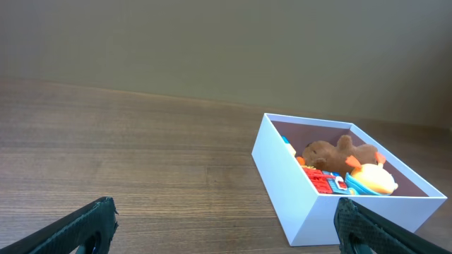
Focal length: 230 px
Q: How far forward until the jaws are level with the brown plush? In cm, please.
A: about 24.3 centimeters
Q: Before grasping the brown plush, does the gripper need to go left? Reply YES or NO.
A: NO
